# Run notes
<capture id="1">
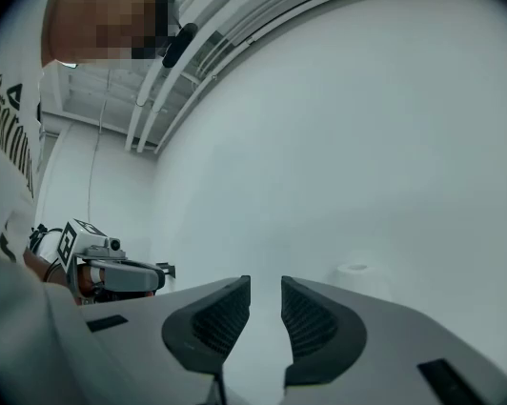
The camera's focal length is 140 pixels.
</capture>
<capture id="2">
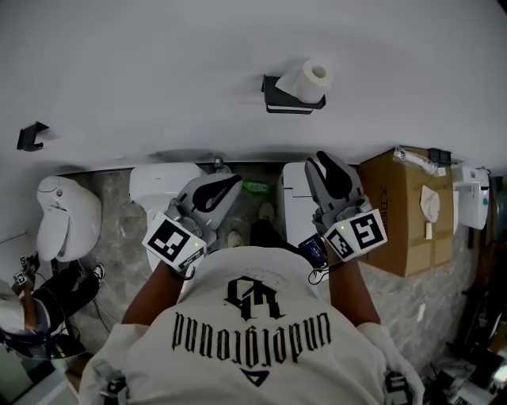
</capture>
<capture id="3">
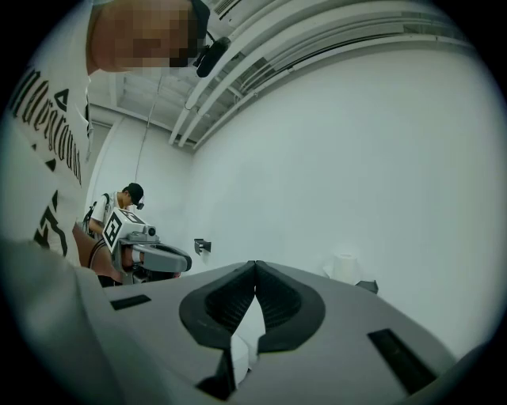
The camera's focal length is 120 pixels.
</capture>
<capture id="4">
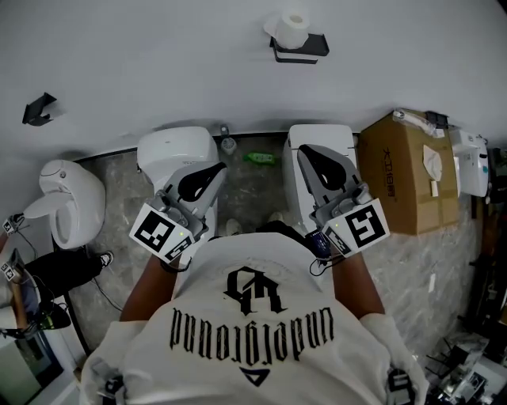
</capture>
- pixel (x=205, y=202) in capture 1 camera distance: 73 cm
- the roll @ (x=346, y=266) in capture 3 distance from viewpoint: 35 cm
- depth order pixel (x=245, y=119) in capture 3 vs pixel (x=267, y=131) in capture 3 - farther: Pixel (x=245, y=119) in capture 3
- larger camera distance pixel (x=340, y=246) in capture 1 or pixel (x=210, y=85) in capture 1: Pixel (x=210, y=85) in capture 1
